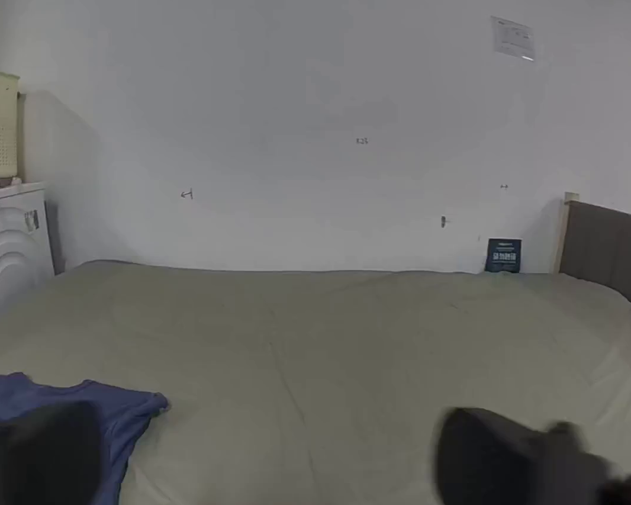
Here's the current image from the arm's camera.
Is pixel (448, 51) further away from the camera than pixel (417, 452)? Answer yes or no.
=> Yes.
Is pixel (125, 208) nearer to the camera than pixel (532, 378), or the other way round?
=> pixel (532, 378)
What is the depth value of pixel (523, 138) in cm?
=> 91.3
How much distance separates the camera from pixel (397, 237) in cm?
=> 100.4
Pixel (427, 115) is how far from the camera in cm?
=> 90.7
